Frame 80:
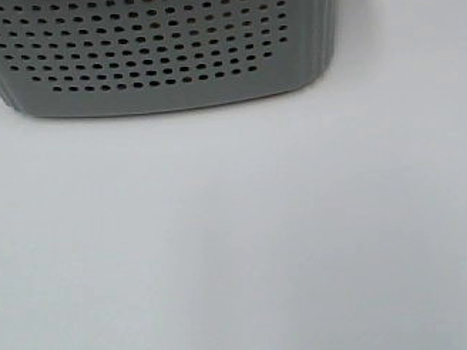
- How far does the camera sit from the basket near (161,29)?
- about 39.9 cm
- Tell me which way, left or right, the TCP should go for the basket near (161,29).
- left
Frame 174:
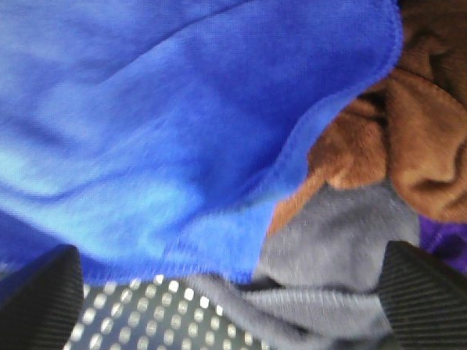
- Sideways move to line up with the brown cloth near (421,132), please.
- right: 8.1 cm
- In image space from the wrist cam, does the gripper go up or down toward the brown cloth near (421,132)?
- up
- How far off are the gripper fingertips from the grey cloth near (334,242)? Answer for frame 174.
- about 8.3 cm
